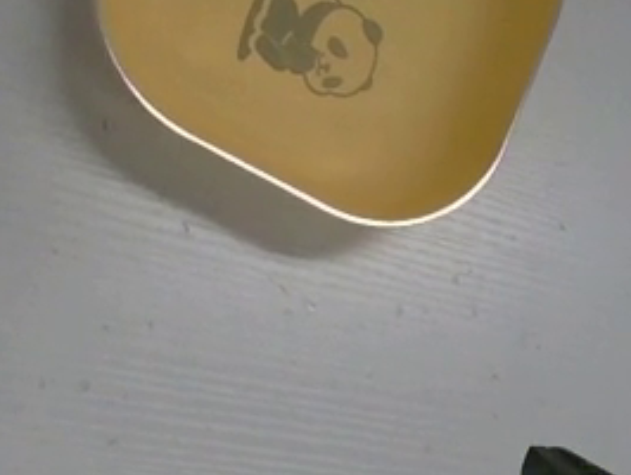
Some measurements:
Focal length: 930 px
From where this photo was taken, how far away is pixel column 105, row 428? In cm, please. 28.8
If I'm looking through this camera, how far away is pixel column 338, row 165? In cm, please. 32.5
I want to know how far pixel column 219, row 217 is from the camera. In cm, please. 31.0
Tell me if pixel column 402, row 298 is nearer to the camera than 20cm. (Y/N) N
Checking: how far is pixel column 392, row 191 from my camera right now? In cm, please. 32.4
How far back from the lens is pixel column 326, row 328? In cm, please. 31.7
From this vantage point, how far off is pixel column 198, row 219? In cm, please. 30.7
